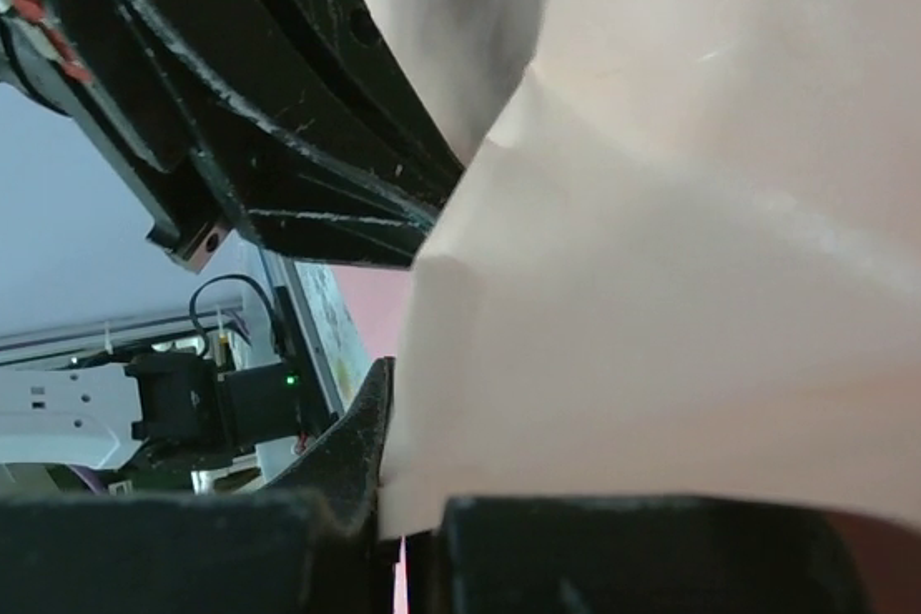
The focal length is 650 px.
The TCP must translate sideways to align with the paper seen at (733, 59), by 62 mm to the right.
